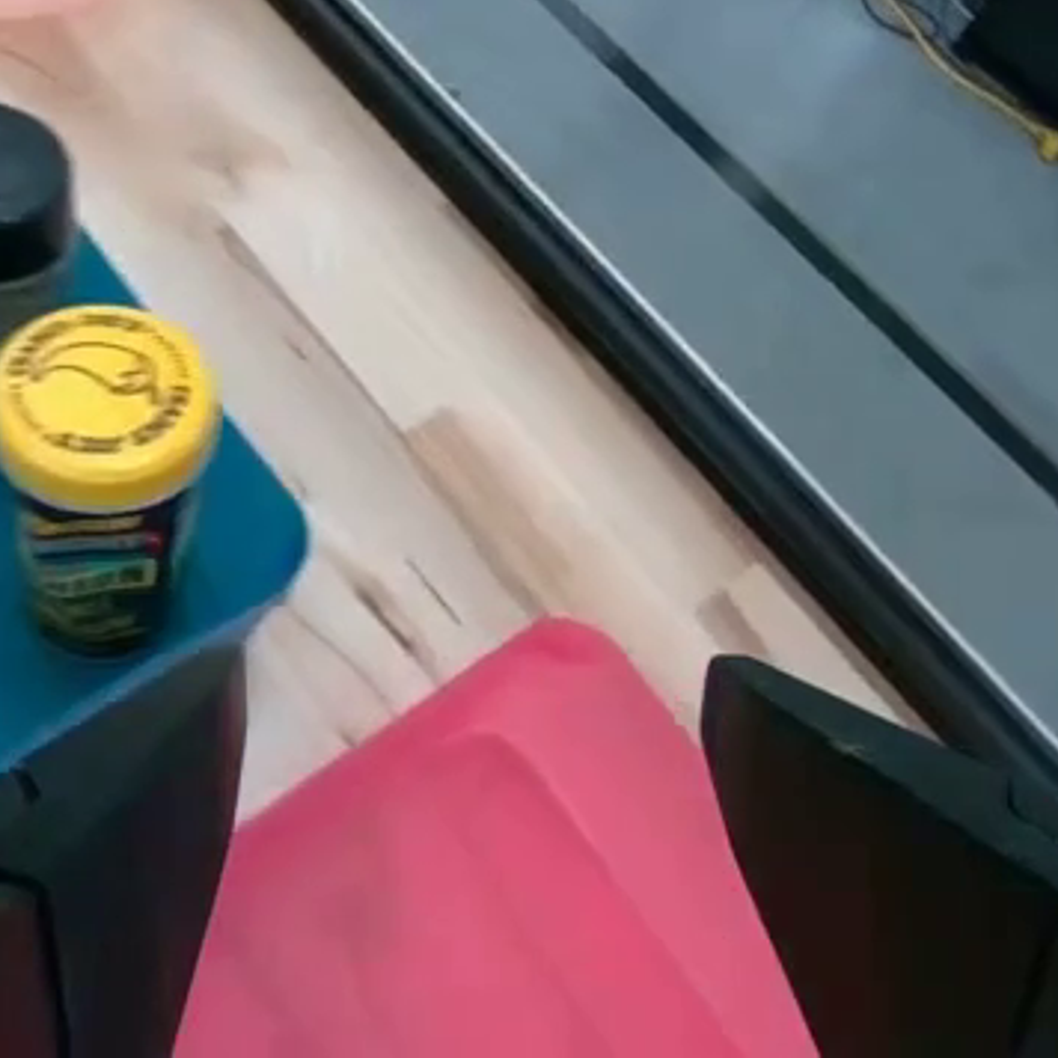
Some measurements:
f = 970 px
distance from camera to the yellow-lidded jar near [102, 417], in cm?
About 21 cm
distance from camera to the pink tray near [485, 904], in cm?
About 29 cm
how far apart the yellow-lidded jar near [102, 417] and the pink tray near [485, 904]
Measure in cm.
About 18 cm
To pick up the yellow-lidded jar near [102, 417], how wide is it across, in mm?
About 43 mm
